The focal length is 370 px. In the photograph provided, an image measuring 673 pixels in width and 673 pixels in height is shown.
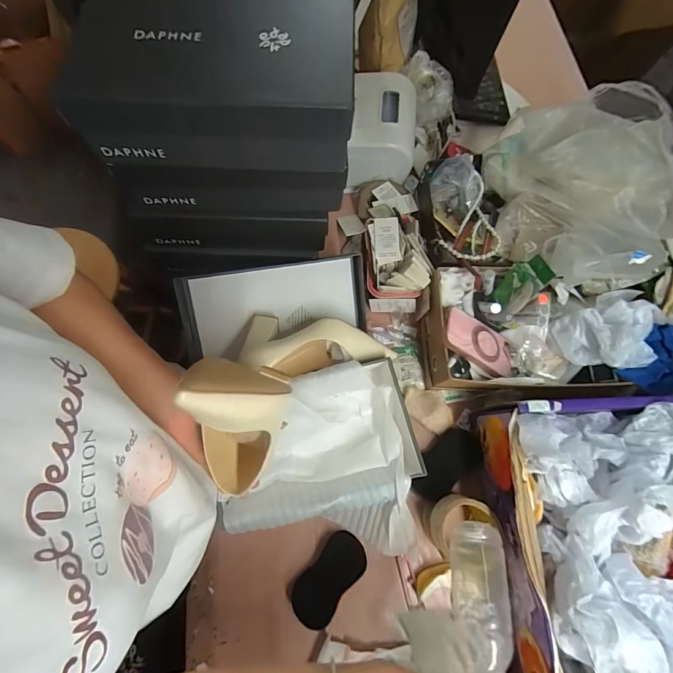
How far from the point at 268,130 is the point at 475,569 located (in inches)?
22.54

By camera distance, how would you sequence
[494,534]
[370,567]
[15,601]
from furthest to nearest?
[370,567], [494,534], [15,601]

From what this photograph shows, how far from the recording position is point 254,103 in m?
0.339

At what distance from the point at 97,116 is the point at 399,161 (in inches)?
19.74

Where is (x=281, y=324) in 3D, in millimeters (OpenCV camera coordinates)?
(-99, -23, 634)

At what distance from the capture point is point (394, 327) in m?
0.683

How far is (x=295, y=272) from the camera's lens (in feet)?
1.987

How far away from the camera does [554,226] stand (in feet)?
1.940

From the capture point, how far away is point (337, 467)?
56.1 cm

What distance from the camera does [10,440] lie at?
19.8 centimetres

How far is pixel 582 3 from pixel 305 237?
152.0 cm

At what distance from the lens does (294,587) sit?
562 mm

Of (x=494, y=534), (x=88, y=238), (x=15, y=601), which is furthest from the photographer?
(x=88, y=238)

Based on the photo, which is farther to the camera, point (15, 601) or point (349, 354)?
point (349, 354)

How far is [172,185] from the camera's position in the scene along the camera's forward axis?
453 mm

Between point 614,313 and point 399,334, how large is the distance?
313mm

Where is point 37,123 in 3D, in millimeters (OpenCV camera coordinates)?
(-1127, -805, 1253)

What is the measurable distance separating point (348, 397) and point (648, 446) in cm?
40.0

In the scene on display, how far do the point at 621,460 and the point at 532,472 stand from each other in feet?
0.341

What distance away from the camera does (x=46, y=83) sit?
3.734 ft

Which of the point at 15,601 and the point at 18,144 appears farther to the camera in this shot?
the point at 18,144

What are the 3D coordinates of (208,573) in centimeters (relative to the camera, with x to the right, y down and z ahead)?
(-19.6, 35.5, 55.7)

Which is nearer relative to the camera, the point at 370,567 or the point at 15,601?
the point at 15,601
